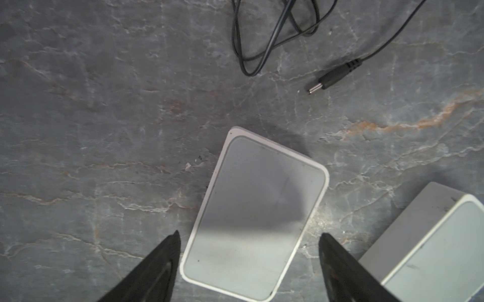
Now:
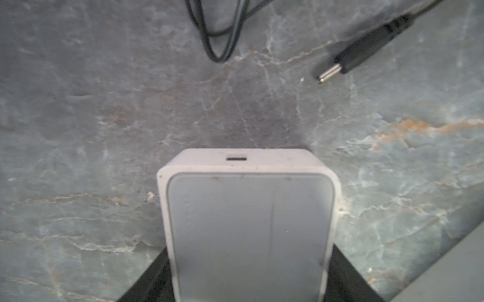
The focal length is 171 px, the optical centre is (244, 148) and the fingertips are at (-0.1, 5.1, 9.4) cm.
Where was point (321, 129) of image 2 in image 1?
[310, 124]
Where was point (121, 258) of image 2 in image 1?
[156, 217]
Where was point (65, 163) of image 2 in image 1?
[128, 137]
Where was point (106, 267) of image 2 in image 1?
[142, 225]
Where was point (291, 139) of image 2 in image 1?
[290, 130]
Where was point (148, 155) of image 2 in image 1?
[191, 135]
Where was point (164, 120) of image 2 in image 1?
[206, 111]
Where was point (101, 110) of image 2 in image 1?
[163, 101]
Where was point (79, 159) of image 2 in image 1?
[140, 135]
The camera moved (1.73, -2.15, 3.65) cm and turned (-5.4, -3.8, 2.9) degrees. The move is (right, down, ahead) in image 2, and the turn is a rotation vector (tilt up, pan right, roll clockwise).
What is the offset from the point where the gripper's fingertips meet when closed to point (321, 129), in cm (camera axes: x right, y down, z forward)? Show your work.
Match in image 1: (310, 124)
Lens distortion: small
Corrected for the turn = (310, 124) rotated by (5.4, 3.8, -2.9) degrees = (323, 103)
Shift in y = 103 - 129 = -26 px
Pixels from centre = 103 - 148 = -45 px
Depth = (focal length · move down - pixels from centre · move ahead) / shift = (171 · (-2.15) - (-45) · 3.65) / (-26) = (-367.65 - (-164.25)) / (-26) = -203.4 / (-26) = 7.8 cm
Right of the camera = (x - centre x) · depth / focal length = (321 - 244) · 7.8 / 171 = 3.5 cm
Down from the camera = (y - centre y) · depth / focal length = (129 - 148) · 7.8 / 171 = -0.9 cm
From the fingertips = (right, down, depth) - fingertips = (3.5, -0.9, 7.8) - (-0.1, 5.1, 9.4) = (3.6, -6.0, -1.6) cm
Between the fingers? no
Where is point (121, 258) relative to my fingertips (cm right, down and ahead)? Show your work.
Match in image 1: (156, 217)
Lens distortion: small
Corrected for the turn = (156, 217) rotated by (5.4, 3.8, -2.9) degrees = (175, 201)
Shift in y = 201 - 258 = -57 px
Pixels from centre = 201 - 148 = 53 px
Depth = (focal length · move down - pixels from centre · move ahead) / shift = (171 · (-2.15) - 53 · 3.65) / (-57) = (-367.65 - 193.45) / (-57) = -561.1 / (-57) = 9.8 cm
Right of the camera ≈ -7.2 cm
Down from the camera ≈ 6.0 cm
From the fingertips = (right, down, depth) - fingertips = (-7.2, 6.0, 9.8) - (-0.1, 5.1, 9.4) = (-7.1, 0.9, 0.4) cm
Between the fingers? no
